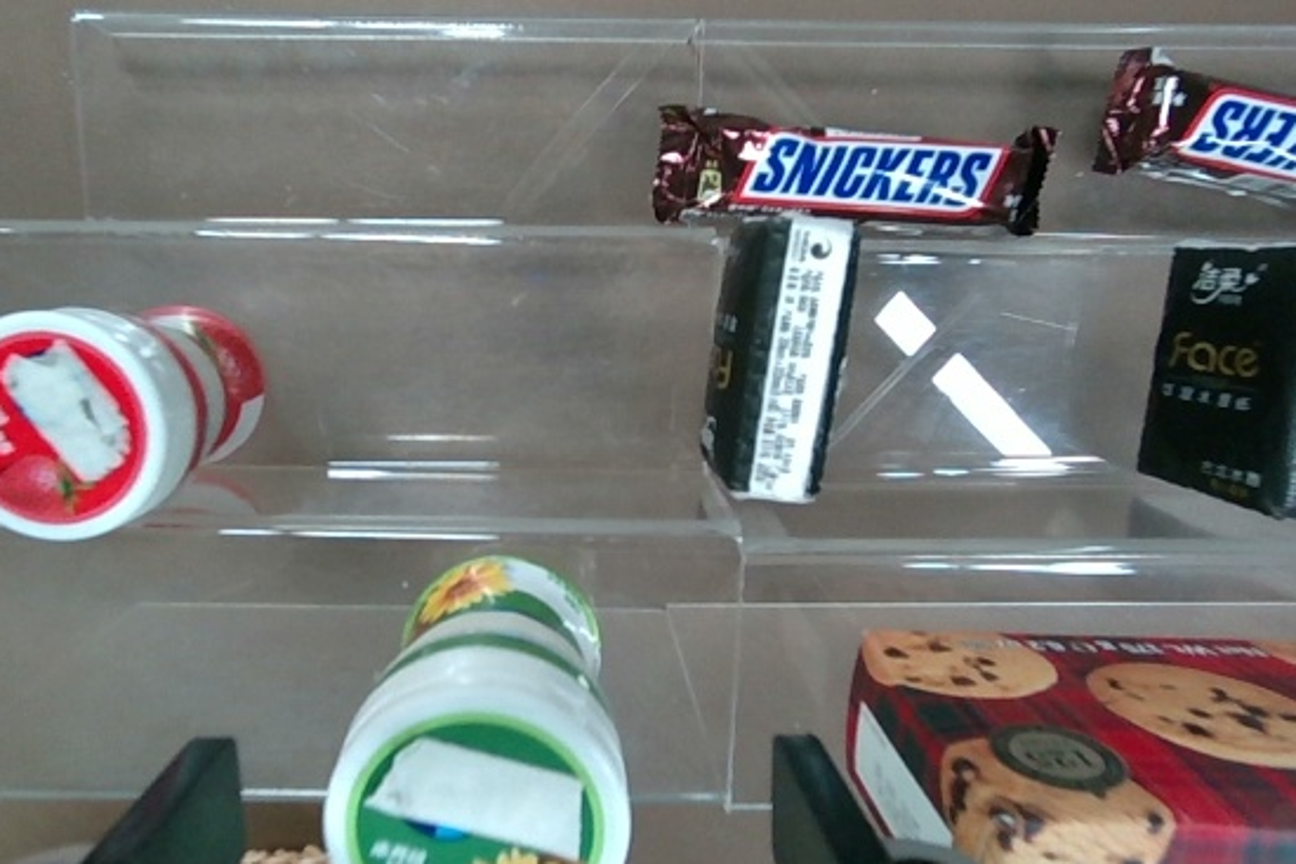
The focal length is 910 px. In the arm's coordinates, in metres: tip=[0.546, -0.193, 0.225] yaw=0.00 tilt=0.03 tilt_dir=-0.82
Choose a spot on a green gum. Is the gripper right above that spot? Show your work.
Green gum: at (484, 792)
Going straight down, the gripper lands at: (510, 740)
Offset right in the picture ≈ -0.005 m
Offset up in the picture ≈ -0.009 m
Picture right, in the arm's axes = (cos(yaw), sin(yaw)) = (cos(0.00), sin(0.00)) = (1.000, 0.000)
Picture up, in the arm's axes = (-sin(yaw), cos(yaw)) = (0.000, 1.000)
Move = offset right · picture right + offset up · picture up = -0.005 · (1.000, 0.000) + (-0.009) · (0.000, 1.000) = (-0.005, -0.009) m
Target = tip + move = (0.546, -0.193) + (-0.005, -0.009) = (0.541, -0.202) m
Distance to move = √((-0.005)² + (-0.009)²) = 0.010 m
Lined up (within 0.02 m)? 0.010 < 0.02, so yes
